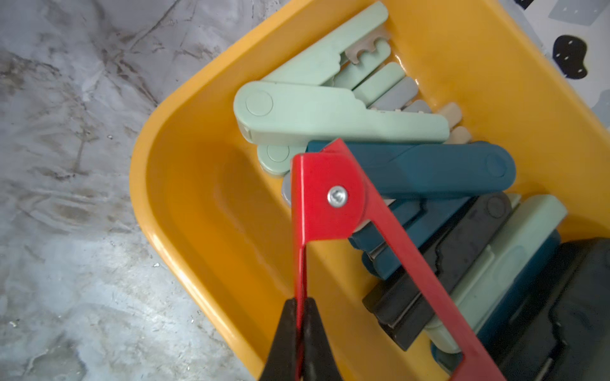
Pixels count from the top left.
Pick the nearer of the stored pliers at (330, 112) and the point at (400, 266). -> stored pliers at (330, 112)
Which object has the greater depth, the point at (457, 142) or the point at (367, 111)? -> point at (457, 142)
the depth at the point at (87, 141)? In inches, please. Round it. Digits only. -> 7
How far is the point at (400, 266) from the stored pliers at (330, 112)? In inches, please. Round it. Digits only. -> 5
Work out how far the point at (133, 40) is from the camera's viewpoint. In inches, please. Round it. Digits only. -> 7
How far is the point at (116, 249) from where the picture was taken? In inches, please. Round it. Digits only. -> 6
